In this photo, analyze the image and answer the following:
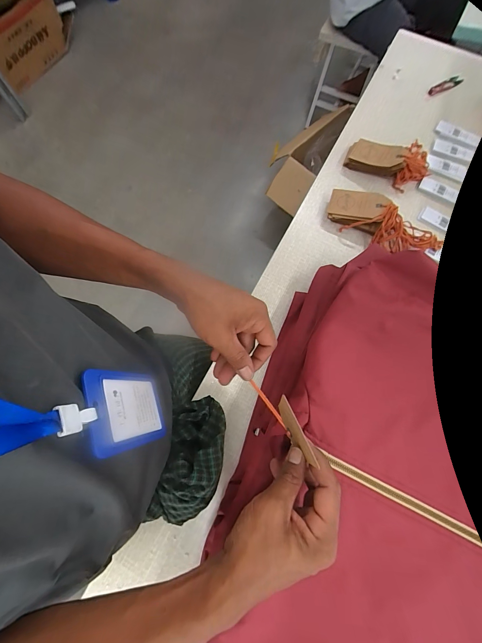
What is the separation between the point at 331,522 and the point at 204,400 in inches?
8.71

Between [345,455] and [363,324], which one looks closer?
[345,455]

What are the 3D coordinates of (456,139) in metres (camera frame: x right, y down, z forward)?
(0.462, -0.391, 0.590)

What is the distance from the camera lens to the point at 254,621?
285 millimetres

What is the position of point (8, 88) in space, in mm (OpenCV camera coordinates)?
(-1194, -1199, 1411)

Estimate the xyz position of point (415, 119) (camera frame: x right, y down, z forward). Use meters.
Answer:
(0.397, -0.460, 0.625)

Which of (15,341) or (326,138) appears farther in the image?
(326,138)

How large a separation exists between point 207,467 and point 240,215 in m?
1.391

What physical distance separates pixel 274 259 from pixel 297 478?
0.373 m

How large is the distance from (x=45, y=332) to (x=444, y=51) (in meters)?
0.981

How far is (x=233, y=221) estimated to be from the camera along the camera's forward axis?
153.5 cm

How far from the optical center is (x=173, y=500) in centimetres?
33.2

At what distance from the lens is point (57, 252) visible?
0.260 metres

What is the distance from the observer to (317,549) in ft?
0.702

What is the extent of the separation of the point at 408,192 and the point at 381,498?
0.561 m

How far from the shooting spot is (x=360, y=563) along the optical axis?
0.300 metres

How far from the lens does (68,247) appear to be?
0.259 meters

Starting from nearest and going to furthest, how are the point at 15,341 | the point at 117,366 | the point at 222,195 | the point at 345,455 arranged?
1. the point at 15,341
2. the point at 117,366
3. the point at 345,455
4. the point at 222,195

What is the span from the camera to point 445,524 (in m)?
0.311

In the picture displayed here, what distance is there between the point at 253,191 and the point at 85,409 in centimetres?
146.9

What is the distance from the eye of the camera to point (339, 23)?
1.057 meters

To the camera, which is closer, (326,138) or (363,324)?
(363,324)

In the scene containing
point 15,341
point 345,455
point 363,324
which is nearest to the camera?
point 15,341
